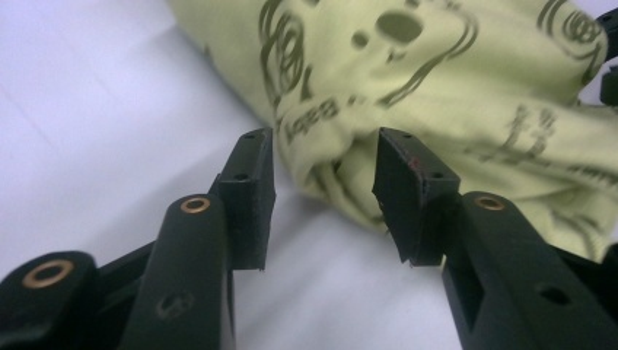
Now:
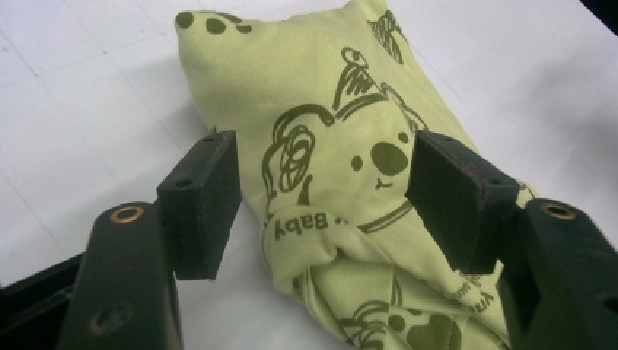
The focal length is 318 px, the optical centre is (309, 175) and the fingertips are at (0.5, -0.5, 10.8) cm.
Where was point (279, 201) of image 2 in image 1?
[284, 104]
